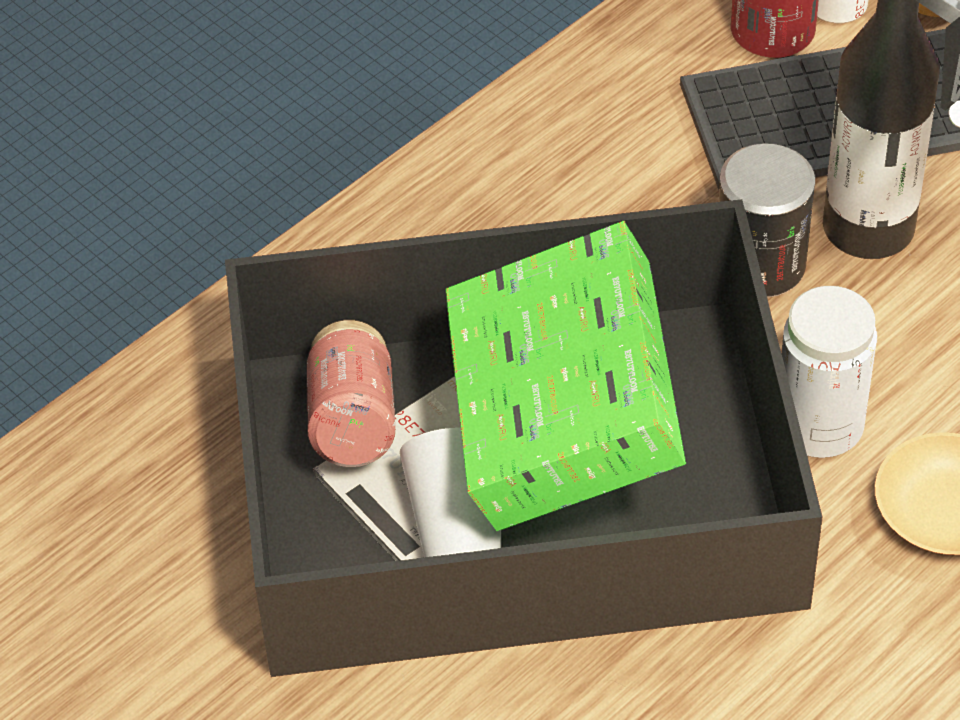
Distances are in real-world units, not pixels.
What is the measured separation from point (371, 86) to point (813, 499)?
5.513 ft

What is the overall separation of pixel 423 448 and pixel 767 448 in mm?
268

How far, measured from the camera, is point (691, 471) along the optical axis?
2.06 metres

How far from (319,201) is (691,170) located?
3.820 feet

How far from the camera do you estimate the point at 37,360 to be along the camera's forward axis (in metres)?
3.21

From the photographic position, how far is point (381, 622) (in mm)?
1919

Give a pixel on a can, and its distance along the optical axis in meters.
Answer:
(773,209), 2.077 meters

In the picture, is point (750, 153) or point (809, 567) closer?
point (809, 567)

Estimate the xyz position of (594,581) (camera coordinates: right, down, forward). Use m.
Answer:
(0.082, 0.158, 1.913)

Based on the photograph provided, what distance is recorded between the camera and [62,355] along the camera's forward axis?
3.21 meters

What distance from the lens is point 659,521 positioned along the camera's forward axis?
6.655ft

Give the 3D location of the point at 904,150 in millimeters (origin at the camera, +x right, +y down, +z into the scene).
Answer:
(329, -163, 2085)

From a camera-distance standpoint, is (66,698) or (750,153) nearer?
(66,698)

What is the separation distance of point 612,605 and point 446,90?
1.61m

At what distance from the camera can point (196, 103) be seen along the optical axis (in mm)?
3459

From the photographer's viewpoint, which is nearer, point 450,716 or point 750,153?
point 450,716

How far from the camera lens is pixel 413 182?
225.0 cm

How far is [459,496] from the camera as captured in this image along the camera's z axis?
77.36 inches
